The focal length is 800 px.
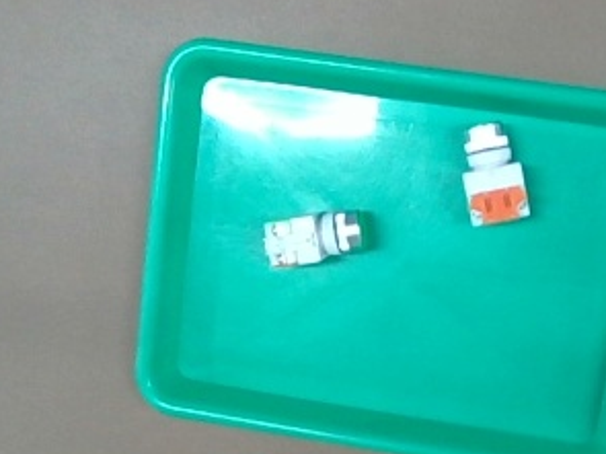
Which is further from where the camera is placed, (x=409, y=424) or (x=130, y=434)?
(x=130, y=434)

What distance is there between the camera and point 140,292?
0.58 metres

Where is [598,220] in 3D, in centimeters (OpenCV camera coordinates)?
(19.3, -0.4, 50.2)

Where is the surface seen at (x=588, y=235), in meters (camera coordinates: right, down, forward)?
(0.187, 0.005, 0.504)

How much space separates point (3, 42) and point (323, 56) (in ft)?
0.76

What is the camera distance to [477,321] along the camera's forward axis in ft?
1.72

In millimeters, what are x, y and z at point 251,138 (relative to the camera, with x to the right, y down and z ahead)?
(-33, -59, 551)

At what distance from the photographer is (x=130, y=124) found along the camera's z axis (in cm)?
57.0

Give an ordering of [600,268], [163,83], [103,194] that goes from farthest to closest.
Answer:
[103,194]
[163,83]
[600,268]

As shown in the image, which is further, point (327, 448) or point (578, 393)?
point (327, 448)

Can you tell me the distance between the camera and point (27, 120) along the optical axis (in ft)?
1.92

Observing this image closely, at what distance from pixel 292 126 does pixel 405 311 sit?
146 millimetres

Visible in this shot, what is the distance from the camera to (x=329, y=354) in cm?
55.1

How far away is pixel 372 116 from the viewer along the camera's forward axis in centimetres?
53.1

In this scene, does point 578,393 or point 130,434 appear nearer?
point 578,393

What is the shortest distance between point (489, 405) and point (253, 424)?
161 mm

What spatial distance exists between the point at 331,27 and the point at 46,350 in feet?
1.00

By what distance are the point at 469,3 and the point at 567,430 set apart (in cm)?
29.2

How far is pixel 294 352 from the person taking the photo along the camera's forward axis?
557 mm

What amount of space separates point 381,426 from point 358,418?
1.7 cm

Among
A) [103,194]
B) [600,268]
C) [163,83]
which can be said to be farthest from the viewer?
[103,194]

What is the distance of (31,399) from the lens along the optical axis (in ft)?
1.98

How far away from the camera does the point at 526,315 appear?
51.7 cm
